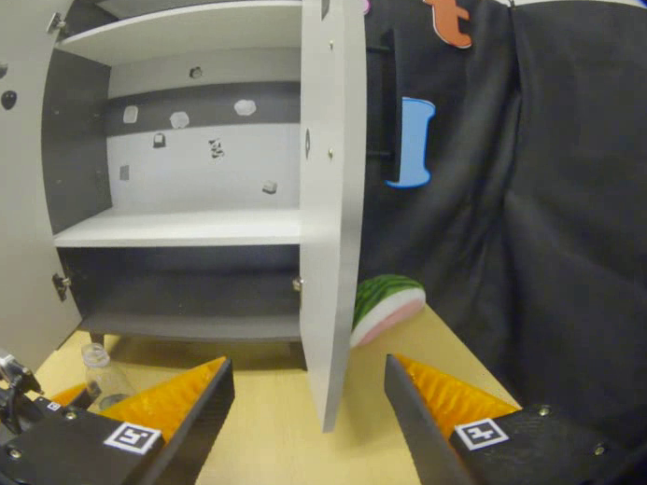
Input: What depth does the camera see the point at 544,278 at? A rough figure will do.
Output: 0.84m
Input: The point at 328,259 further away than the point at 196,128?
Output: No
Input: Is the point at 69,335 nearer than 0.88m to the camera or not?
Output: Yes
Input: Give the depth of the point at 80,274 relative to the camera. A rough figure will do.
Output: 0.50m
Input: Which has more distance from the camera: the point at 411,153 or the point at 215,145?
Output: The point at 411,153
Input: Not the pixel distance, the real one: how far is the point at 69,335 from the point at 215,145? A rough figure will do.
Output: 0.60m
